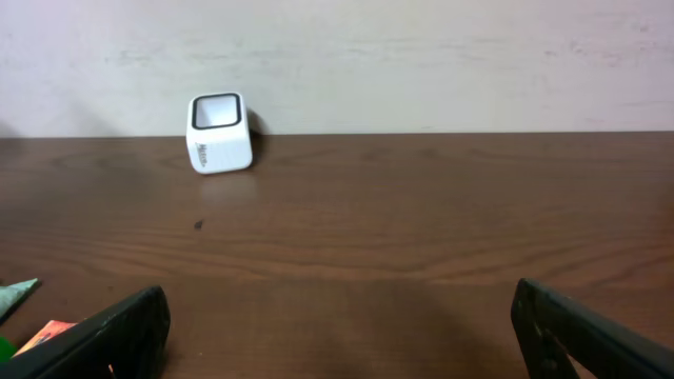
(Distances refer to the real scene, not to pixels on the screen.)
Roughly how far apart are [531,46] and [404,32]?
0.624 ft

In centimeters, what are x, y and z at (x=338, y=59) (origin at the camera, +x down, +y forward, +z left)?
(-20.5, 54.3, -0.7)

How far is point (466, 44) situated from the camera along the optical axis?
1.687ft

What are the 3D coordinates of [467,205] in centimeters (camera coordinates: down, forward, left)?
(2.1, 41.0, -16.0)

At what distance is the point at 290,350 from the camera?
26.1cm

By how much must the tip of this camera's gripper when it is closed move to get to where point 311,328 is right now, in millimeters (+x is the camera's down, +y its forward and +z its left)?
(79, 181, 18)

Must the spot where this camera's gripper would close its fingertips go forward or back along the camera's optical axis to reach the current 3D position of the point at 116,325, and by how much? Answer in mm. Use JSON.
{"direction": "back", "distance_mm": 20}

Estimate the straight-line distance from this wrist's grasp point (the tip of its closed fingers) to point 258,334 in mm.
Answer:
206

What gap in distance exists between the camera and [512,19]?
1.607 ft

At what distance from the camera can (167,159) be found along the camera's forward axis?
0.558 metres

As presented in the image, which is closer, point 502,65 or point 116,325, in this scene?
point 116,325

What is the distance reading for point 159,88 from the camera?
0.602 m

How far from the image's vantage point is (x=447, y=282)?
31.1 cm

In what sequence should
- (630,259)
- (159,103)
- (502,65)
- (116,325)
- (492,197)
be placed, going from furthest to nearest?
(159,103) → (502,65) → (492,197) → (630,259) → (116,325)

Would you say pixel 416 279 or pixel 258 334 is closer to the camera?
pixel 258 334

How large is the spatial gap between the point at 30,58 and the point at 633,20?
96.4 centimetres

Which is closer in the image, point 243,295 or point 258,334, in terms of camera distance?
point 258,334

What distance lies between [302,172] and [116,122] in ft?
1.351

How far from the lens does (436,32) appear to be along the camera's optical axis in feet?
1.667

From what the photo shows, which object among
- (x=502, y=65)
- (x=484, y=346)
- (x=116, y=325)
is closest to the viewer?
(x=116, y=325)

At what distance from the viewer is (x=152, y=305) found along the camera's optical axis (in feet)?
0.285

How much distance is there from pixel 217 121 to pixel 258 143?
95 mm

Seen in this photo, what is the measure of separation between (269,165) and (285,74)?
161mm

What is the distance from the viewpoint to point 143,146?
604mm

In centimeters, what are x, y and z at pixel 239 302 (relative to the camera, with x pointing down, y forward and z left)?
(10.1, 30.1, 8.3)

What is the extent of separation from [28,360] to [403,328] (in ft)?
0.830

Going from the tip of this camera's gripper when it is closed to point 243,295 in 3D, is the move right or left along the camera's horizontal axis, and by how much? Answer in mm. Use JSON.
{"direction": "left", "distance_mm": 82}
